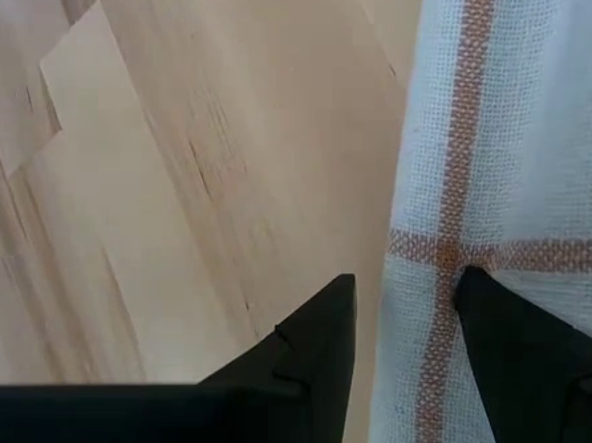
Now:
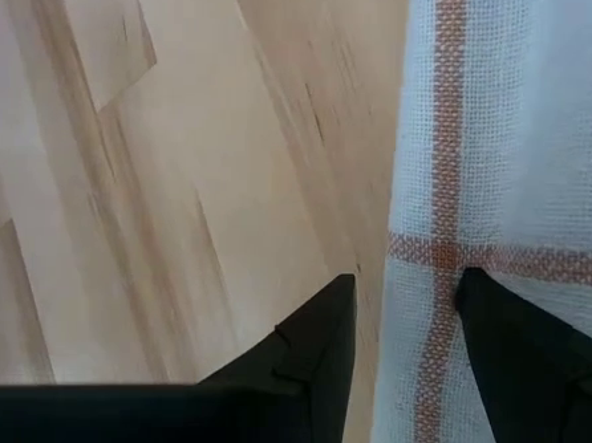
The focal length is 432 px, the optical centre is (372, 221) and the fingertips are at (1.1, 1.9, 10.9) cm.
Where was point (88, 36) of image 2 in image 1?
out of view
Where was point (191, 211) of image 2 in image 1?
[103, 275]
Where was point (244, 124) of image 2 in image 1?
[142, 183]
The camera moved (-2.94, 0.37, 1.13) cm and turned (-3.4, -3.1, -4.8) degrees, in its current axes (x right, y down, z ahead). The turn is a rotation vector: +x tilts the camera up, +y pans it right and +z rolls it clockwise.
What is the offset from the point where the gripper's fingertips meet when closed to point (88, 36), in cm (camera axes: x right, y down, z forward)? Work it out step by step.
Match in image 1: out of view, so can't triangulate
Depth ≈ 18.1 cm
Right of the camera ≈ -12.1 cm
Down from the camera ≈ -7.9 cm
From the fingertips = (right, down, depth) − fingertips = (-12.1, -7.9, 18.1) − (1.1, 1.9, 10.9) = (-13.2, -9.8, 7.2) cm
Would the fingertips close on that exact spot? no
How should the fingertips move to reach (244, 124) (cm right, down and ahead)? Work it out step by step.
Match in image 1: (142, 183)
Lens distortion: small
With the camera's turn undone = (142, 183) rotated by (3.4, 3.1, 4.8) degrees = (174, 141)
Shift in x = 174 − 244 = -70 px
Pixels from centre = 174 − 372 = -198 px
Depth = (focal length × move right − pixels from centre × move ahead) ÷ shift = (432 × (-2.94) − (-198) × 1.13) ÷ (-70) = (-1270.08 − (-223.74)) ÷ (-70) = -1046.34 ÷ (-70) = 14.9 cm
Right of the camera = (x − centre x) × depth ÷ focal length = (244 − 372) × 14.9 ÷ 432 = -4.4 cm
Down from the camera = (y − centre y) × depth ÷ focal length = (124 − 221) × 14.9 ÷ 432 = -3.3 cm
From the fingertips = (right, down, depth) − fingertips = (-4.4, -3.3, 14.9) − (1.1, 1.9, 10.9) = (-5.5, -5.2, 4.0) cm
Would the fingertips close on that exact spot? no
